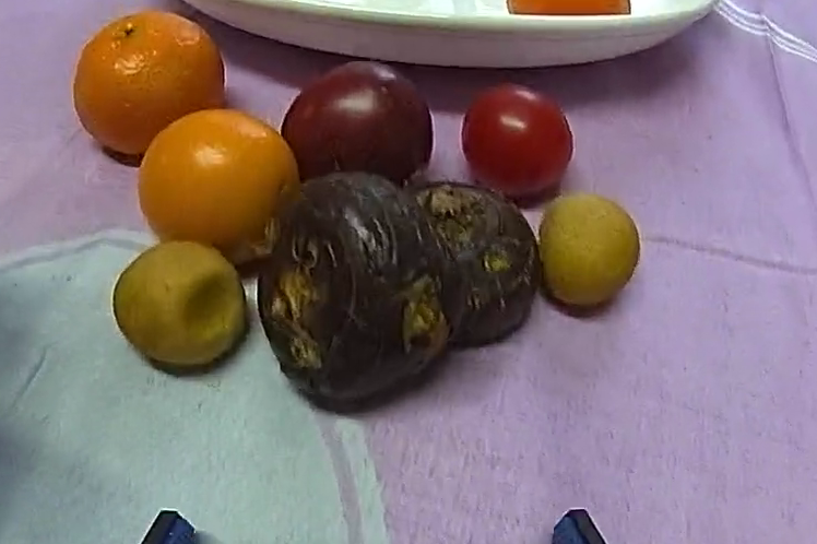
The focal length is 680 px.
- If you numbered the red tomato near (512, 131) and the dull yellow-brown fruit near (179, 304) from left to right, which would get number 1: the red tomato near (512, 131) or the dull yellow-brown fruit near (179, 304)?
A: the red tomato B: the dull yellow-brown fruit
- B
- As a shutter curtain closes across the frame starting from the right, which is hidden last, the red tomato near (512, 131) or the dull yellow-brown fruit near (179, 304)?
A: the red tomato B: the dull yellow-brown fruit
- B
